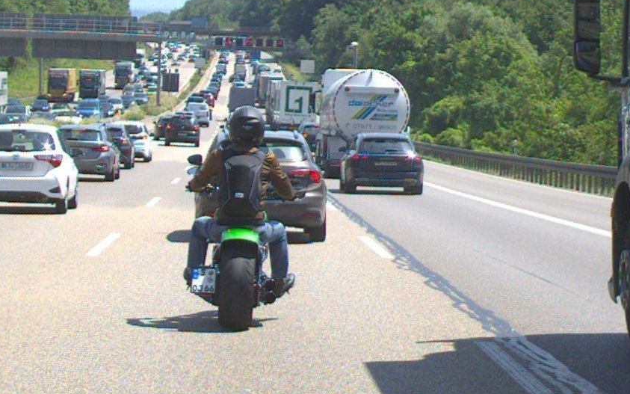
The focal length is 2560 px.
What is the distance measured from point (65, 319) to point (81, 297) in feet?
9.41

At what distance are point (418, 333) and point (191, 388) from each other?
4368 mm

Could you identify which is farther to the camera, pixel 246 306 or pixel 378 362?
pixel 246 306

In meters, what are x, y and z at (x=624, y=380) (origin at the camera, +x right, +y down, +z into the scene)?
(1.90, 1.12, 15.77)

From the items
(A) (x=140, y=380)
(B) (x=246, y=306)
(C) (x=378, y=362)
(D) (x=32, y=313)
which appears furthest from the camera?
(D) (x=32, y=313)

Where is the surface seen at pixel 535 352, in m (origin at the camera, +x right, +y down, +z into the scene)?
(1.50, 1.05, 17.43)

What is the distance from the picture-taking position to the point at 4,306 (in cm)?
2169

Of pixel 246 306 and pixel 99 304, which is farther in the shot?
pixel 99 304

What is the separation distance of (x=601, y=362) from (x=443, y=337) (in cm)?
217

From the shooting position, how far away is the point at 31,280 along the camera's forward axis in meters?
25.1

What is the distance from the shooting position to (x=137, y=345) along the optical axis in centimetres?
1786

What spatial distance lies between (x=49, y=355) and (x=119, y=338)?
4.55 ft

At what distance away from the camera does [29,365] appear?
16.5 m

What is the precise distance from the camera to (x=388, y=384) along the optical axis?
15.3 meters

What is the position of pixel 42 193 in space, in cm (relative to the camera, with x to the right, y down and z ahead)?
(-449, -7, 4213)

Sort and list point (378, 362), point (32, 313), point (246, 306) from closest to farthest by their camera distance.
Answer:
point (378, 362) → point (246, 306) → point (32, 313)

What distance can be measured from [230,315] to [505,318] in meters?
3.19

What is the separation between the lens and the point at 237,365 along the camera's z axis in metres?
16.6

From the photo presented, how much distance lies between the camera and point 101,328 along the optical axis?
63.0 feet

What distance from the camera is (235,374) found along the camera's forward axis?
15961mm

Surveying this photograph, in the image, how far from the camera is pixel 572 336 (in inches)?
754

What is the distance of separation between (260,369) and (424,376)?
105cm

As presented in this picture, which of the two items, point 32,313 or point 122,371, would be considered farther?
point 32,313
